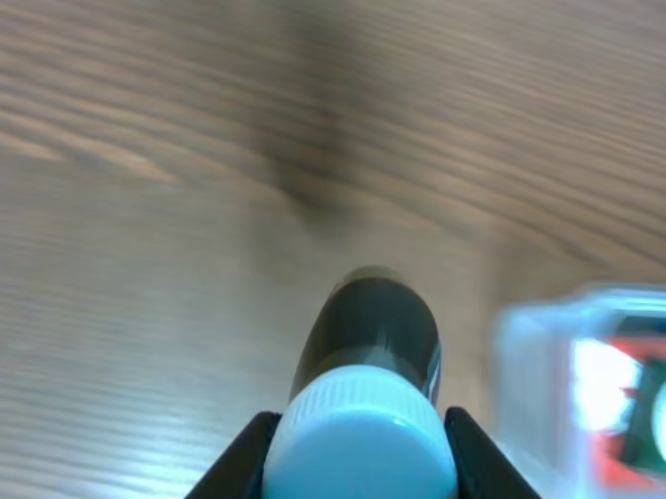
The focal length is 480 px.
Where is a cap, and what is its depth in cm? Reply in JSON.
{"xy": [361, 476], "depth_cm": 7.3}
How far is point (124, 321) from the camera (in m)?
0.261
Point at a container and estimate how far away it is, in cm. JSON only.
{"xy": [656, 407], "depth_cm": 26.0}
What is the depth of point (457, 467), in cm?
7.3
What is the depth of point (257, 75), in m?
0.287
